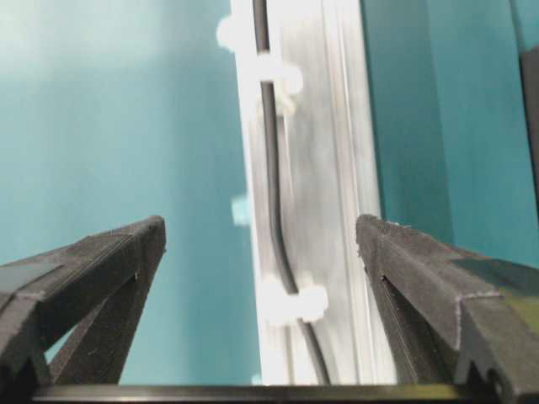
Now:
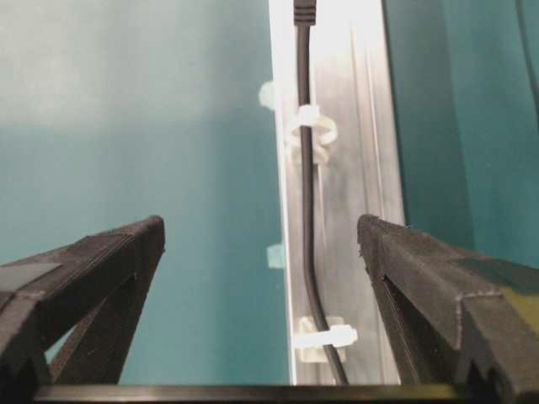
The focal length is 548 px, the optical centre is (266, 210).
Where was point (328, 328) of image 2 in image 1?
[297, 291]
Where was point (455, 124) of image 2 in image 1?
[431, 61]
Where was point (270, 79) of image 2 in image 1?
[229, 13]
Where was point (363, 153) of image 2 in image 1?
[332, 99]
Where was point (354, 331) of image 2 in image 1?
[325, 294]
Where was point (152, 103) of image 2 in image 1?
[97, 44]
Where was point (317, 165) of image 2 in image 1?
[282, 117]
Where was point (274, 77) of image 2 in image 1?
[233, 10]
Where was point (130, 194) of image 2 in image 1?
[78, 149]
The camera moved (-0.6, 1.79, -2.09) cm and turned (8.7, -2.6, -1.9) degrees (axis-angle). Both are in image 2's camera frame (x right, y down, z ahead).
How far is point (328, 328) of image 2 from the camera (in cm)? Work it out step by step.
Same point in image 1: (297, 291)
Lens distortion: small
Corrected for the turn = (297, 291) rotated by (-8.7, 2.6, 1.9) degrees = (319, 381)
Disparity in y = 381 - 328 = 53 px
Pixels from centre = 381 - 210 = 171 px
Depth = (focal length * move down - pixels from centre * move ahead) / disparity = (548 * 1.79 - 171 * (-2.09)) / 53 = (980.92 - (-357.39)) / 53 = 1338.31 / 53 = 25.3 cm
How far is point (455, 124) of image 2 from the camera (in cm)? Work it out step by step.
Same point in image 1: (431, 61)
Lens distortion: small
Corrected for the turn = (431, 61) rotated by (-8.7, 2.6, 1.9) degrees = (457, 152)
Disparity in y = 152 - 124 = 28 px
Pixels from centre = 152 - 210 = -58 px
Depth = (focal length * move down - pixels from centre * move ahead) / disparity = (548 * 1.79 - (-58) * (-2.09)) / 28 = (980.92 - 121.22) / 28 = 859.7 / 28 = 30.7 cm
